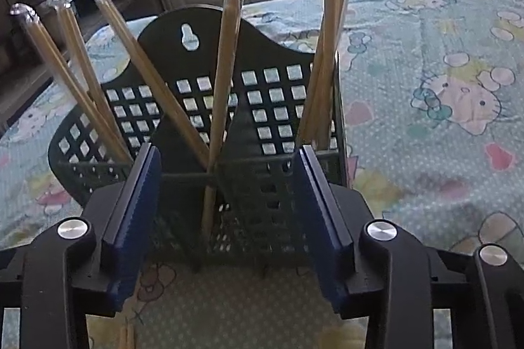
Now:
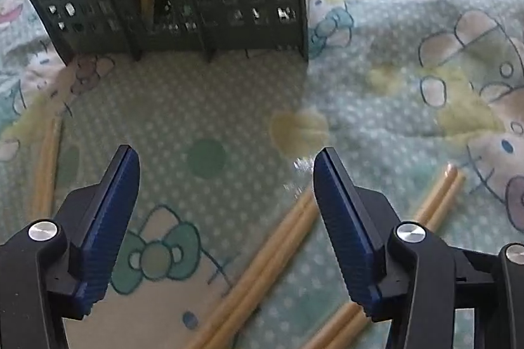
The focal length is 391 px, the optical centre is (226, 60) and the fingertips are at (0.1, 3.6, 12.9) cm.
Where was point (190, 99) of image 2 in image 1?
[250, 316]
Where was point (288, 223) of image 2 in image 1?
out of view
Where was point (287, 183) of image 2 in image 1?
out of view
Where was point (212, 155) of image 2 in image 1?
out of view
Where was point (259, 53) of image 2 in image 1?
[307, 271]
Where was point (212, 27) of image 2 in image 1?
[267, 252]
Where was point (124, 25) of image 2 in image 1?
[185, 246]
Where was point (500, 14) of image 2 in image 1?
[519, 211]
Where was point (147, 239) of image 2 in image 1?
out of view
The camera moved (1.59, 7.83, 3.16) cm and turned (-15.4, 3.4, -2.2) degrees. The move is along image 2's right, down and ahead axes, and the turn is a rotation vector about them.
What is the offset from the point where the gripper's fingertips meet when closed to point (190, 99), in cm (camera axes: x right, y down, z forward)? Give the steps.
Match in image 1: (250, 316)
Lens distortion: too large to triangulate
Depth by eye: about 20.8 cm
Right of the camera = (x - centre x) * depth / focal length = (190 - 226) * 20.8 / 391 = -1.9 cm
Down from the camera = (y - centre y) * depth / focal length = (99 - 60) * 20.8 / 391 = 2.1 cm
Offset = (right, down, depth) - fingertips = (-1.9, 2.1, 20.8) - (0.1, 3.6, 12.9) = (-2.0, -1.5, 7.9) cm
Between the fingers? no
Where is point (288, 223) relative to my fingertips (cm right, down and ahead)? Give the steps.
Match in image 1: out of view, so can't triangulate
Depth by eye: about 14.3 cm
Right of the camera: about 2.4 cm
Down from the camera: about 6.4 cm
Offset = (right, down, depth) - fingertips = (2.4, 6.4, 14.3) - (0.1, 3.6, 12.9) = (2.3, 2.8, 1.4) cm
Between the fingers? no
